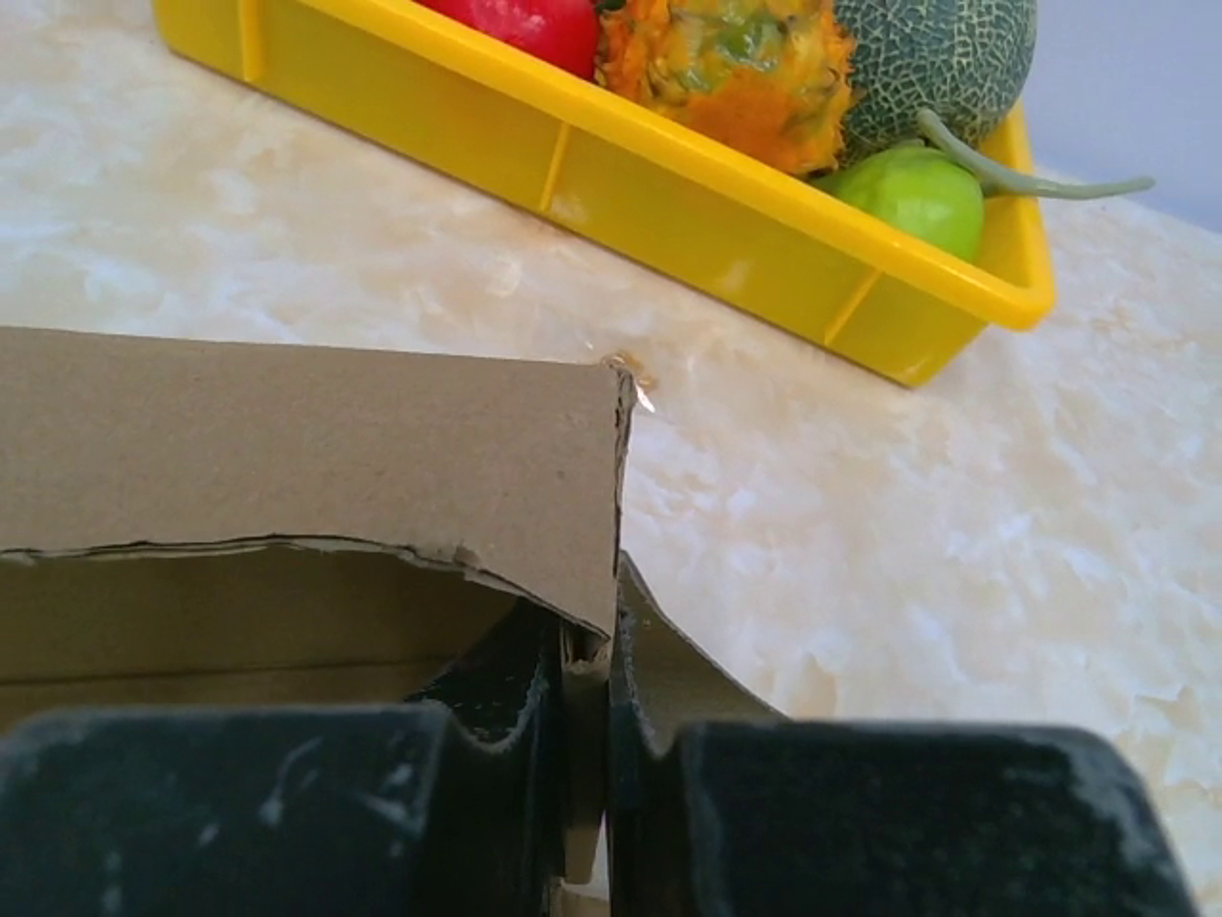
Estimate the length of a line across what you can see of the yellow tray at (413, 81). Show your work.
Actual size ≈ 35.2 cm
Edge pixels: (161, 33), (1043, 316)
Size in pixels = √((1043 - 161)² + (316 - 33)²) = 926 px
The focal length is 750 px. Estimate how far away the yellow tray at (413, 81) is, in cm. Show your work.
Distance from the camera = focal length × actual size / size in pixels = 750 × 35.2 / 926 = 28.5 cm
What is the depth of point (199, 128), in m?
0.28
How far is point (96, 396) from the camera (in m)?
0.11
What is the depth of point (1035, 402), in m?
0.34
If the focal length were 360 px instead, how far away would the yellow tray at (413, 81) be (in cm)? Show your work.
Distance from the camera = focal length × actual size / size in pixels = 360 × 35.2 / 926 = 13.7 cm
